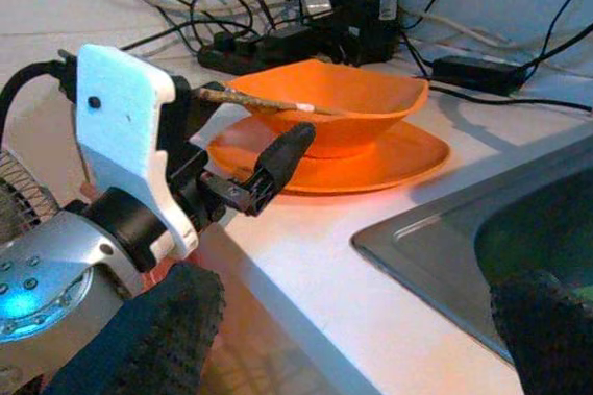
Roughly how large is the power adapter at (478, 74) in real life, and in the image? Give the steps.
Actual size ~ 13.4 cm
Edge pixels: (433, 67), (523, 82)
Apparent size = sqrt((523 - 433)**2 + (82 - 67)**2) = 91 px
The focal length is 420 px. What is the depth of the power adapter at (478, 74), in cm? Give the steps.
Distance = focal length * actual size / apparent size = 420 * 13.4 / 91 = 61.8 cm
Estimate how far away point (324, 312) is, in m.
0.244
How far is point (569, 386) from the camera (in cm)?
7.4
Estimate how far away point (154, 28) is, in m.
0.703
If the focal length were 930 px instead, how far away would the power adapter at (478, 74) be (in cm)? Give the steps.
Distance = focal length * actual size / apparent size = 930 * 13.4 / 91 = 136.9 cm
